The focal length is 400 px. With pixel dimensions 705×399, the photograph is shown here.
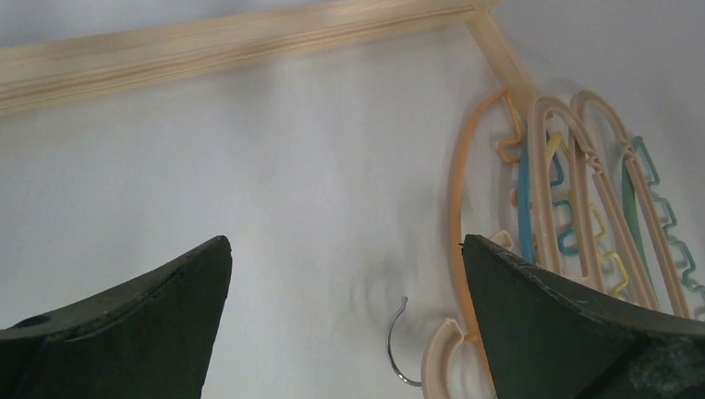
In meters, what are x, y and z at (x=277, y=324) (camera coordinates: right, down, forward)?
(-0.048, 0.080, 0.255)

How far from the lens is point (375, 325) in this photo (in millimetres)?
278

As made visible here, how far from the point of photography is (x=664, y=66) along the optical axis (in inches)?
21.23

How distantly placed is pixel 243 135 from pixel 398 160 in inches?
4.94

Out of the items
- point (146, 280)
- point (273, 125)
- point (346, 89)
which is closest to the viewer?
point (146, 280)

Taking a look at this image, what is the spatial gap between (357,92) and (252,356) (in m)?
0.219

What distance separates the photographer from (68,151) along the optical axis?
9.55 inches

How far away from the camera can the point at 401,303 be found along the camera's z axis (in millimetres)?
289

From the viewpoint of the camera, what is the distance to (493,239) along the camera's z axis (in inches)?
13.22

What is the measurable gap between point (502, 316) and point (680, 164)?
514 mm

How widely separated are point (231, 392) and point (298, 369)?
0.137 ft

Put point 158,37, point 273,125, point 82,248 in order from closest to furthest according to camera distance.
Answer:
point 82,248, point 158,37, point 273,125

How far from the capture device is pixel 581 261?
0.352 meters

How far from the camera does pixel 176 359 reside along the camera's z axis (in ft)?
0.340

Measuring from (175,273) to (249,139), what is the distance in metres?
0.196

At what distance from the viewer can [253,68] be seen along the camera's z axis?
0.307 m

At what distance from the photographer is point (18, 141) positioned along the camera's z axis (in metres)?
0.234

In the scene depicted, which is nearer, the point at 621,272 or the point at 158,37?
the point at 158,37

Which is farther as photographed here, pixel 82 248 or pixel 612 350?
pixel 82 248

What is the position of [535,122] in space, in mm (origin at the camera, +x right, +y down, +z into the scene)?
(174, -74, 377)

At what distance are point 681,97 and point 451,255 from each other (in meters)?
0.458

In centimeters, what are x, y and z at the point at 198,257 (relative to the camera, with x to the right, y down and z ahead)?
(-4.7, 1.7, 11.9)
